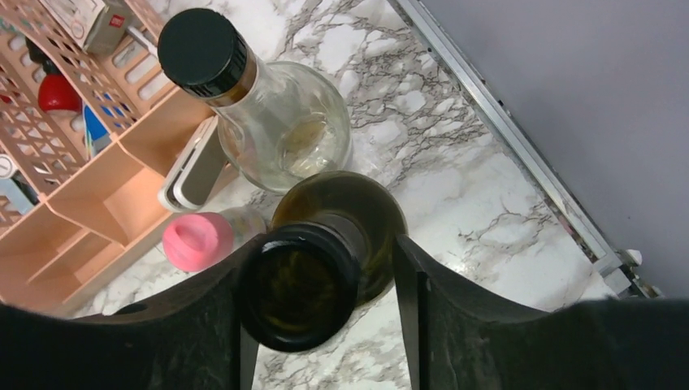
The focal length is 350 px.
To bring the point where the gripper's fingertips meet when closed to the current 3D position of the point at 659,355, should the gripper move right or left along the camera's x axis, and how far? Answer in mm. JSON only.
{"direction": "right", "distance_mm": 33}

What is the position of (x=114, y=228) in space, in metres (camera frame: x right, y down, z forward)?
(-0.226, 0.031, 0.340)

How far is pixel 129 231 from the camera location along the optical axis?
350 millimetres

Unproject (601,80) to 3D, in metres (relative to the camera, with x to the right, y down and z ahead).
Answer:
(0.192, -0.088, 0.263)

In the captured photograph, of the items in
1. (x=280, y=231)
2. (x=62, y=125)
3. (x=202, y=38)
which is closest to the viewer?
(x=280, y=231)

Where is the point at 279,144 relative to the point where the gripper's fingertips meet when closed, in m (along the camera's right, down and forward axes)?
(-0.034, -0.050, 0.058)

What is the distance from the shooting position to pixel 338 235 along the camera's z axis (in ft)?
0.312

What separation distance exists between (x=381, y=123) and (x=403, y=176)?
6.0cm

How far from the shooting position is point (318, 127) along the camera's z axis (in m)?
0.218

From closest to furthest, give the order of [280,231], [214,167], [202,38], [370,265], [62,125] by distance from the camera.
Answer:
[280,231] < [202,38] < [370,265] < [214,167] < [62,125]

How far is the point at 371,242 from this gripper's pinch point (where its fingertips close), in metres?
0.017

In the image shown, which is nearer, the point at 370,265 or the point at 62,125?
the point at 370,265

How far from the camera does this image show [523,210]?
0.355 m

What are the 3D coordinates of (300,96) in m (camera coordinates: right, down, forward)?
(-0.026, -0.056, 0.196)

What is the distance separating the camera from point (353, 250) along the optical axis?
99mm

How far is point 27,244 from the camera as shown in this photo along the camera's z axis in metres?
0.325

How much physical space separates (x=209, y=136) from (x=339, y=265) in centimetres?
27.5

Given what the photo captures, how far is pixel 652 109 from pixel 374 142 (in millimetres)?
222

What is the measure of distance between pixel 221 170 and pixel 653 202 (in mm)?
384

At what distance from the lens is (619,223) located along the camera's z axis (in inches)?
14.18

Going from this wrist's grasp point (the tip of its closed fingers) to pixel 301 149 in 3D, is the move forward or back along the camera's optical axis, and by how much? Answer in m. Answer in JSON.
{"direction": "forward", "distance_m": 0.071}

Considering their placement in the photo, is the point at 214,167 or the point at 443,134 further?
the point at 443,134

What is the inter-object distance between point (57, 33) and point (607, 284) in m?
0.593

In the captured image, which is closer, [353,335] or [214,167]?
[214,167]

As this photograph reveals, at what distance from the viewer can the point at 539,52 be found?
0.981 feet

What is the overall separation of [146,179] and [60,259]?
10.3cm

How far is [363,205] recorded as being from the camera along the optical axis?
0.160 m
